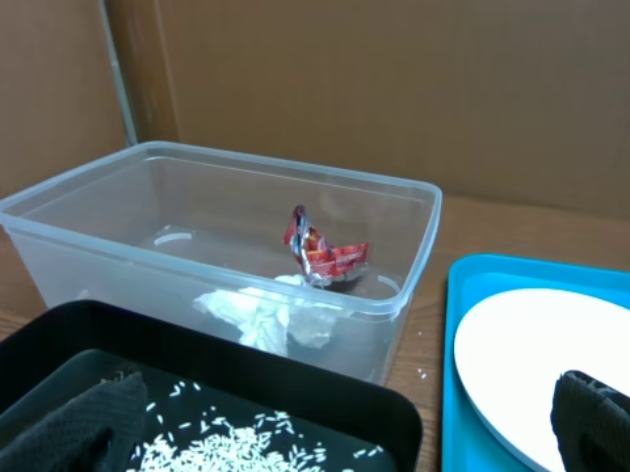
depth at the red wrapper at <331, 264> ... 0.343 m
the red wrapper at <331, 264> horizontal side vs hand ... left
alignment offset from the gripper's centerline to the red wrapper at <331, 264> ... left: 0.016 m and down: 0.099 m
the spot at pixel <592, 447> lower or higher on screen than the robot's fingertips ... lower
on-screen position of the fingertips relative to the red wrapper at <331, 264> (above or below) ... below
